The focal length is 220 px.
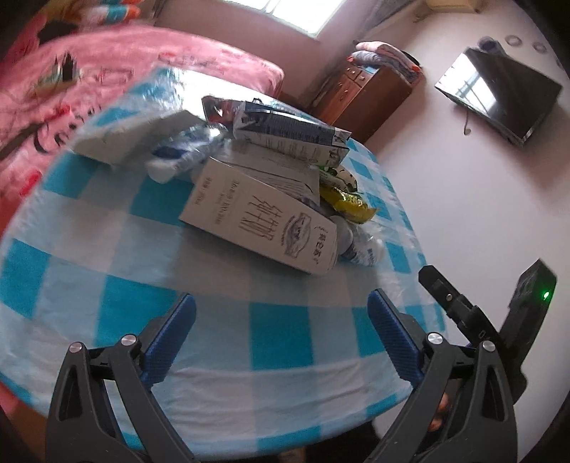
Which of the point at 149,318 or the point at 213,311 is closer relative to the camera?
the point at 149,318

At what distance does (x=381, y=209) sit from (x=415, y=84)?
1508 mm

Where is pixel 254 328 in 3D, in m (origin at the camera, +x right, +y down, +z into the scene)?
(-0.022, 0.077, 0.165)

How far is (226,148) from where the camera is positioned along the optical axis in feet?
0.780

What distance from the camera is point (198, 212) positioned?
0.539ft

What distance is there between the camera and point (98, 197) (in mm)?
146

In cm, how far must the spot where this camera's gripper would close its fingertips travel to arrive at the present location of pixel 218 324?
6.3

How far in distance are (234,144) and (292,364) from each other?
0.799 ft

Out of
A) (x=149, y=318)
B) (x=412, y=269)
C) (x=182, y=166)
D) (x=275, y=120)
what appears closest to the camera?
(x=149, y=318)

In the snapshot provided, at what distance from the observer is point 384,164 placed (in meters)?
1.246

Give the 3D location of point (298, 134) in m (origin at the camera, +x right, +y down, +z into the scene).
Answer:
(0.019, -0.115, 0.235)

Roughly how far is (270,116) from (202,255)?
0.174 metres

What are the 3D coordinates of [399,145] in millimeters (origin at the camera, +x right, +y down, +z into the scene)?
(750, -559, 1163)

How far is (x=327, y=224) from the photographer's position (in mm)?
210

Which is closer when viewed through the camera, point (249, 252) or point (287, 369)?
point (287, 369)

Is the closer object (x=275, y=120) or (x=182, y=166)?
(x=182, y=166)

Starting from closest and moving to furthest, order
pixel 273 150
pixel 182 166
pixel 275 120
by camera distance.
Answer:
pixel 182 166 < pixel 275 120 < pixel 273 150

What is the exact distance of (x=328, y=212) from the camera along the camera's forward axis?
26.8 centimetres

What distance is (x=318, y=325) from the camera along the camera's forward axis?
0.642 ft

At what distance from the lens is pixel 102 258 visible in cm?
12.6

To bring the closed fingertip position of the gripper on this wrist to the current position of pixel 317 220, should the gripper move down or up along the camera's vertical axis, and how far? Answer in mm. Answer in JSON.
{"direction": "up", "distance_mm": 46}

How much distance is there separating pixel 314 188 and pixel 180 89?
313mm

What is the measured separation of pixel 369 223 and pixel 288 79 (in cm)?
248.4

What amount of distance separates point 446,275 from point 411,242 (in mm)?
463

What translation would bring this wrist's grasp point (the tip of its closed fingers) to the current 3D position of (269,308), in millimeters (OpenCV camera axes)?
(-10, 31, 51)

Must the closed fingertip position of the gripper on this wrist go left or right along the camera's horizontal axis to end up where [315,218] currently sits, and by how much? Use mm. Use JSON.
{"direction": "right", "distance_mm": 32}

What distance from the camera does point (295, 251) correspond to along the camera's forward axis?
195mm
